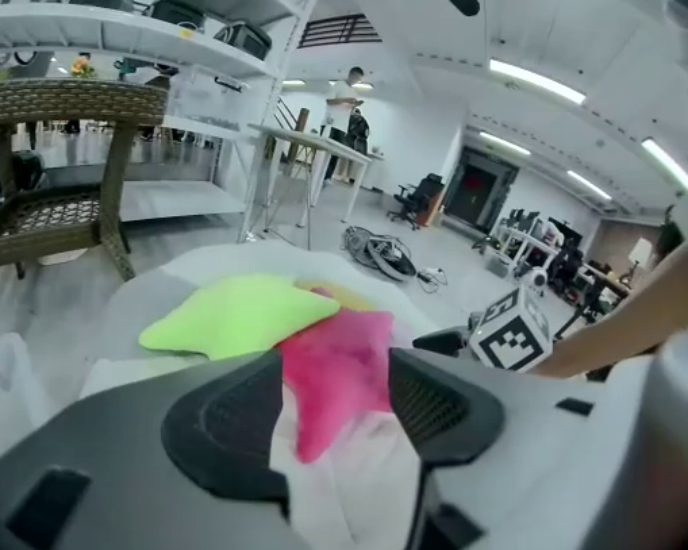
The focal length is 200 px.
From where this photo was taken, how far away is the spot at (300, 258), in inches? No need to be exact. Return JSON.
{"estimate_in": 30}
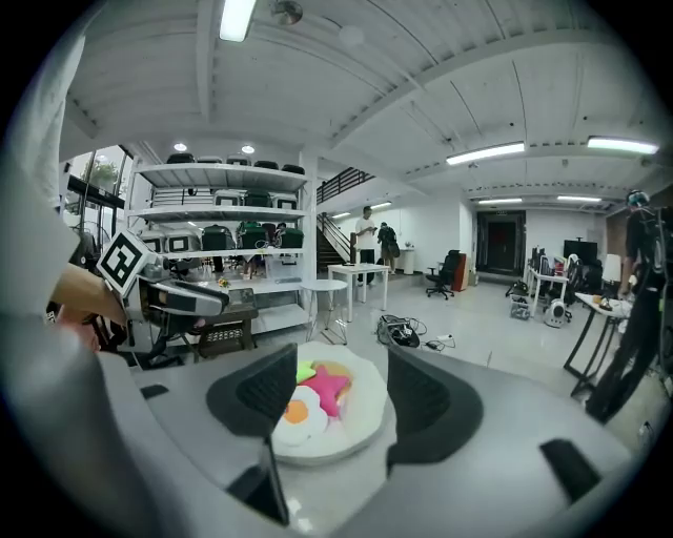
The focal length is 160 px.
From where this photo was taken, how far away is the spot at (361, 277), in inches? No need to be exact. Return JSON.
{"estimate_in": 132}
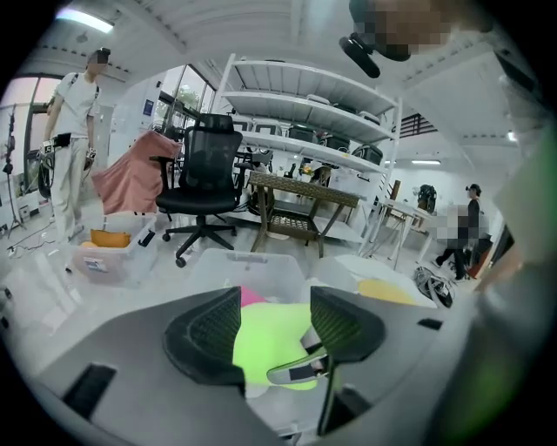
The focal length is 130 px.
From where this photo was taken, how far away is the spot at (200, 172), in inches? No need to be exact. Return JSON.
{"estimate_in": 40}
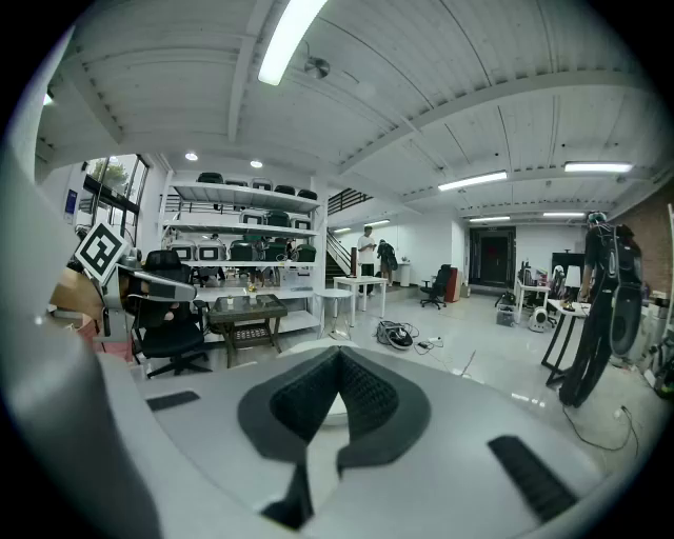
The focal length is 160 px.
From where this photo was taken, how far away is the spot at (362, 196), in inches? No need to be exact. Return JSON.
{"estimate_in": 218}
